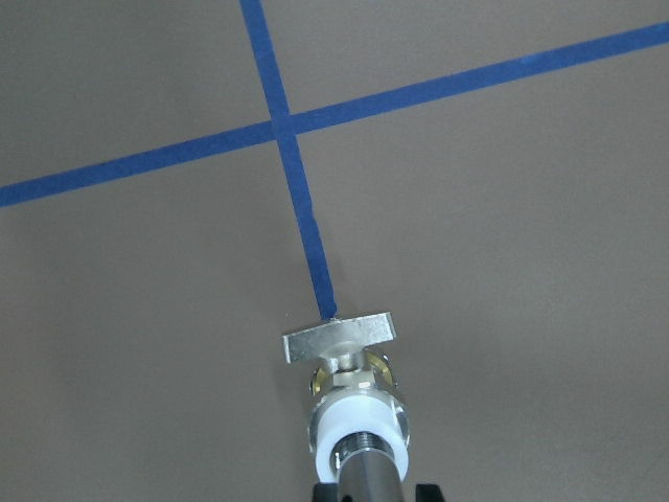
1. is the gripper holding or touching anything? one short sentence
A dark rounded tip at the bottom edge overlaps the white end of the fitting, but I can't tell if it's actually gripping it.
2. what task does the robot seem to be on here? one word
Grasping
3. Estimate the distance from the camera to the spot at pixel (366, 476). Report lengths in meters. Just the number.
0.157
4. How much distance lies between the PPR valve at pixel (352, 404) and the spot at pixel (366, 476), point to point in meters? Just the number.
0.033
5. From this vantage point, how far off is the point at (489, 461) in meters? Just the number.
0.273
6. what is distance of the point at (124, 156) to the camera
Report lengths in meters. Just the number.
0.248
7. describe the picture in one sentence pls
A small valve-like fitting with a flat silver handle and a white collar sits near the bottom of the frame, on a plain grey surface marked with crossing blue lines.
